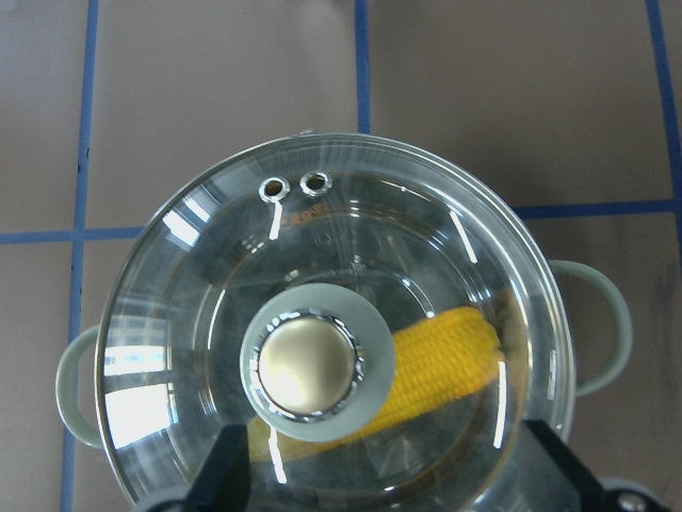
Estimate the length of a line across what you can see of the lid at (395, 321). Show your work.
Real size ≈ 24.1 cm
Edge pixels: (103, 320), (566, 323)
Size in the image = √((566 - 103)² + (323 - 320)²) = 463 px
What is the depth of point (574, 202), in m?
0.381
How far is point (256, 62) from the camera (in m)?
0.422
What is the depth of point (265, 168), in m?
0.280
